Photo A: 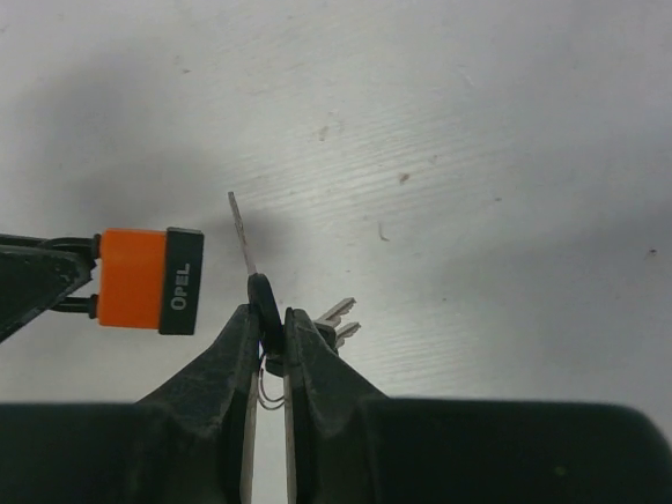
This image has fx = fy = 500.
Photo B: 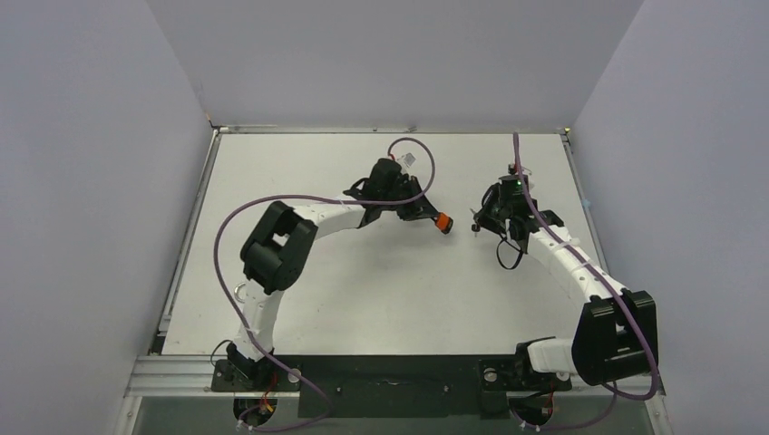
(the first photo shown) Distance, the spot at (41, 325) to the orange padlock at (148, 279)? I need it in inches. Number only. 8
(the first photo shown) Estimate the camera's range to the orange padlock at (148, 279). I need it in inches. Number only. 7
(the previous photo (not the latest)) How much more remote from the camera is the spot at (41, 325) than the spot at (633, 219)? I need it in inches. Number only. 4
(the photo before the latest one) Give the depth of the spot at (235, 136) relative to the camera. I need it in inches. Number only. 10
